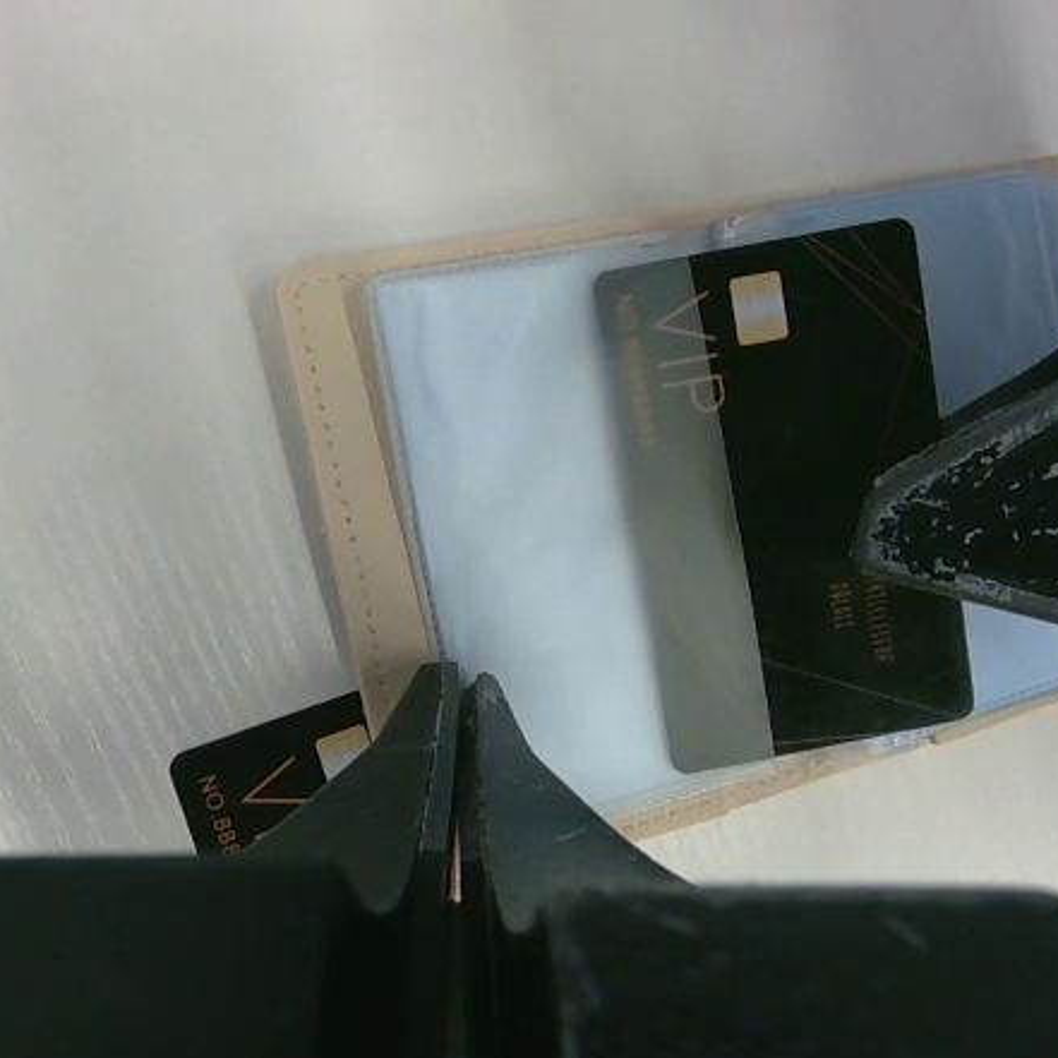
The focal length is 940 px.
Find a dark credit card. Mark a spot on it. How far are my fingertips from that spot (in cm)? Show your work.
Where the fingertips would meet: at (454, 698), depth ≈ 14.9 cm
Dark credit card: at (785, 341), depth ≈ 15.5 cm
Forward = object depth - fingertip depth = 15.5 - 14.9 = 0.6 cm
Right of the fingertips ≈ 5.5 cm
Down from the fingertips ≈ -5.8 cm
Distance = sqrt(forward^2 + right^2 + down^2) = sqrt(0.6^2 + 5.5^2 + (-5.8)^2) = 8.0 cm
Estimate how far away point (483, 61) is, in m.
0.154
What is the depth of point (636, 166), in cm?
16.1
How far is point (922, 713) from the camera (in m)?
0.160
